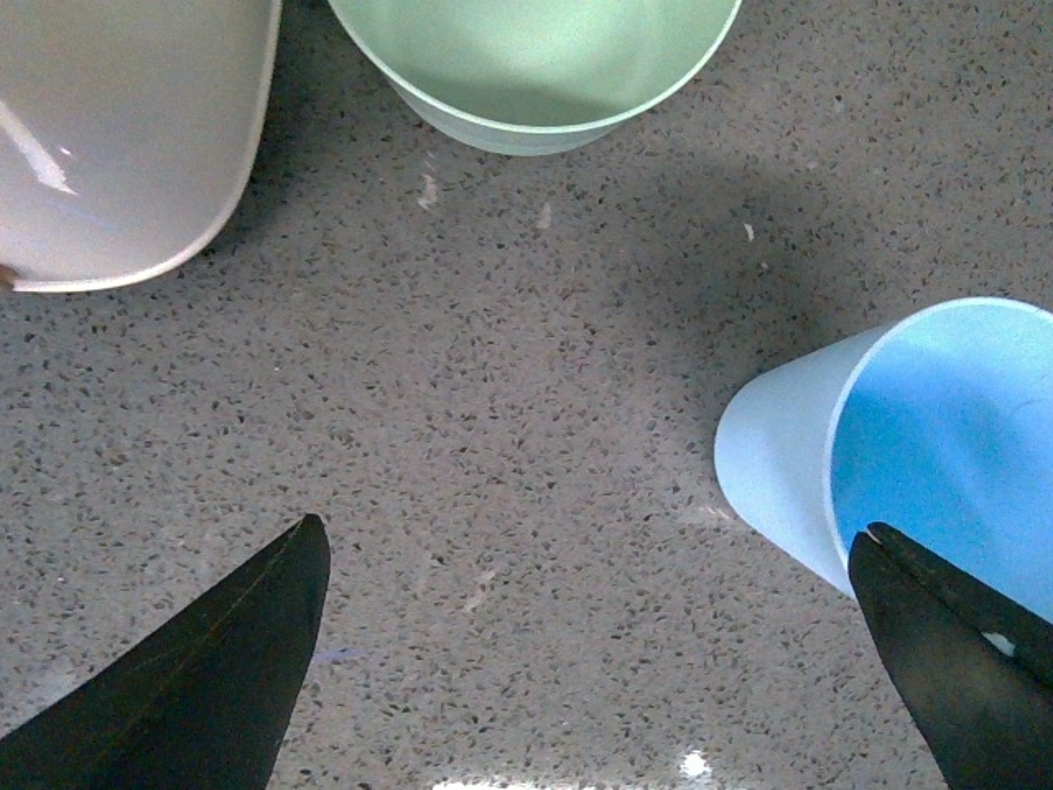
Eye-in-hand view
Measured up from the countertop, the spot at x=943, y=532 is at 4.4 centimetres.
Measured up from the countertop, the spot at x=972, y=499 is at 5.0 centimetres.
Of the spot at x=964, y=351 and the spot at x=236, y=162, the spot at x=964, y=351 is higher.
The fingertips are 11.0 centimetres off the countertop.
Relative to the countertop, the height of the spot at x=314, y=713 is 0.0 centimetres.
